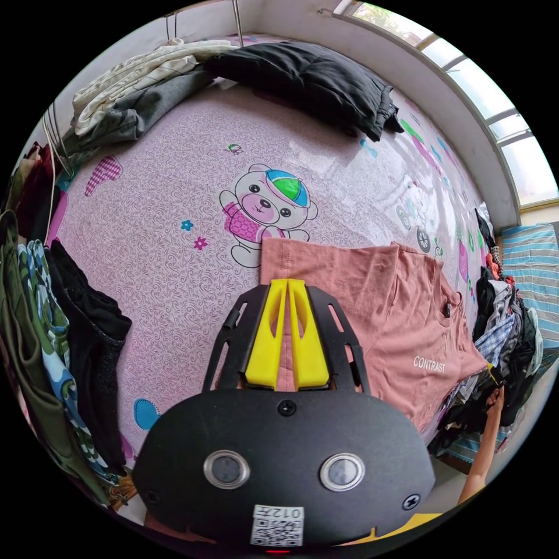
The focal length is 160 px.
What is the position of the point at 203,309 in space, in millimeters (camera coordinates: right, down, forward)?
(-113, 36, 218)

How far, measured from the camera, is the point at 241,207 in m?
0.234

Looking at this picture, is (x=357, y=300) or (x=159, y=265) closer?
(x=159, y=265)

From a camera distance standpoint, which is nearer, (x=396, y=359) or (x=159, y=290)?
(x=159, y=290)

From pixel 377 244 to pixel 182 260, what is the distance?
0.347 meters

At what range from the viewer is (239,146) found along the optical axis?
0.235 meters

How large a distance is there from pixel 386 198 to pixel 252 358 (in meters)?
0.421

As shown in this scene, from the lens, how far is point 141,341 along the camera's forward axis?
7.57 inches

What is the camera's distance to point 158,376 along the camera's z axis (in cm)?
19.4

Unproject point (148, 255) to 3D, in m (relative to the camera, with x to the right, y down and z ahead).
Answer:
(-0.207, -0.045, 0.201)

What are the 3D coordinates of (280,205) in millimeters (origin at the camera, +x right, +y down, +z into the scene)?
(-2, -128, 247)

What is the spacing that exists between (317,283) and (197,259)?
0.187 metres

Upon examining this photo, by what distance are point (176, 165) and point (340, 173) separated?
317mm

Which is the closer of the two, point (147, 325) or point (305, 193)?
point (147, 325)

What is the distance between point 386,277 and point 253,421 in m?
0.321

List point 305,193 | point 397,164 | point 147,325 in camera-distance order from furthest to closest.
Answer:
point 397,164, point 305,193, point 147,325

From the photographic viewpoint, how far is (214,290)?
222 millimetres

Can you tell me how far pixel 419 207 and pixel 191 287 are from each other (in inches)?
23.29

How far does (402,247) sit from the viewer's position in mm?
304

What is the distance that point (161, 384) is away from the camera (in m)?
0.194

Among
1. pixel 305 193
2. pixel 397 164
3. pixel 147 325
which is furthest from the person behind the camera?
pixel 397 164

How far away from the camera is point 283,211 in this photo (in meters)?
0.248

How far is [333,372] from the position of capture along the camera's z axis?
0.063m
